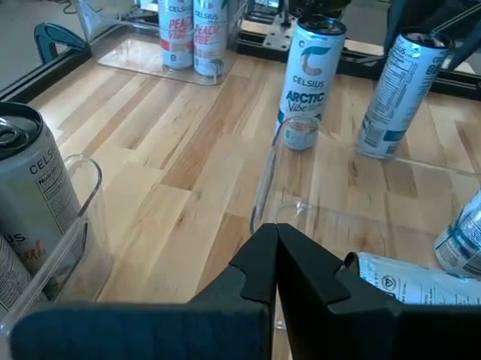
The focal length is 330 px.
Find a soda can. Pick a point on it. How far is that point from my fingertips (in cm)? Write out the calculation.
Where the fingertips would meet: at (280, 239), depth ≈ 11.0 cm
Soda can: at (318, 41), depth ≈ 33.3 cm
Forward = object depth - fingertip depth = 33.3 - 11.0 = 22.3 cm
Right of the fingertips ≈ 6.0 cm
Down from the fingertips ≈ -16.5 cm
Distance = √(forward² + right² + down²) = √(22.3² + 6.0² + (-16.5)²) = 28.4 cm
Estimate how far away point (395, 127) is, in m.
0.396
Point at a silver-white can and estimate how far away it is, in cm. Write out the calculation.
Pixel: (183, 31)
Edges: (160, 34), (192, 34)
Size in pixels = 192 - 160 = 32 px
Real size ≈ 5.2 cm
Depth = focal length × real size / size in pixels = 330 × 5.2 / 32 = 53.6 cm
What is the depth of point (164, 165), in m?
0.392
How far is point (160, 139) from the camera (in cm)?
42.7
